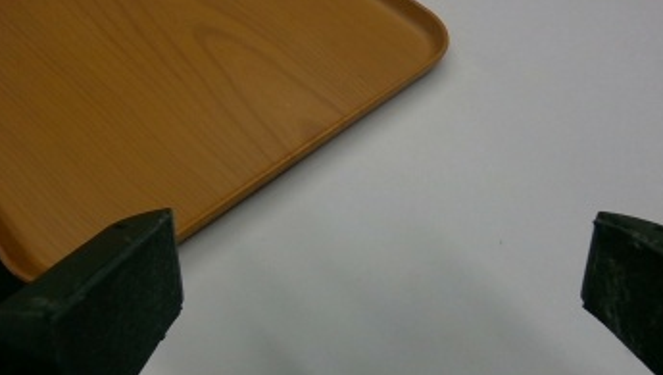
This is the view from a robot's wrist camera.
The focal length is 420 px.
Relative to the camera, the surface at (604,350) sits at a depth of 17.7 cm.
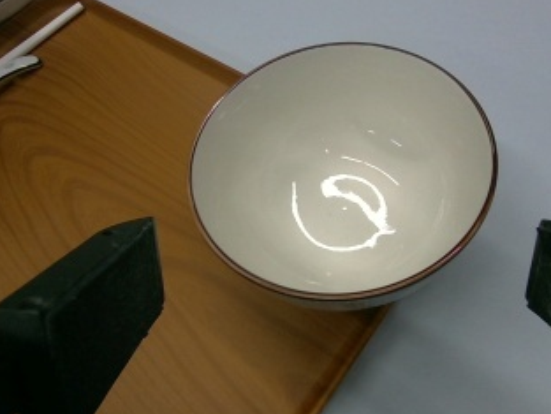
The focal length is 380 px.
Relative to the camera, the surface at (386,14) sits at a depth of 26.3 cm.
